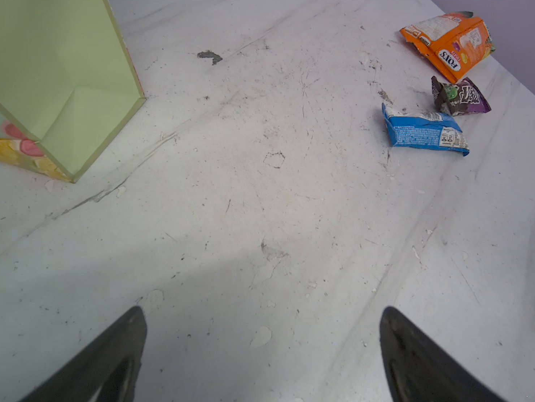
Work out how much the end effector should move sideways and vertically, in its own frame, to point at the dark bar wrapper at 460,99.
Right 0.281 m; up 0.032 m

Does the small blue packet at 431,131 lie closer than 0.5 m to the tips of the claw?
Yes

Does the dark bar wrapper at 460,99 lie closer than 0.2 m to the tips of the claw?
No

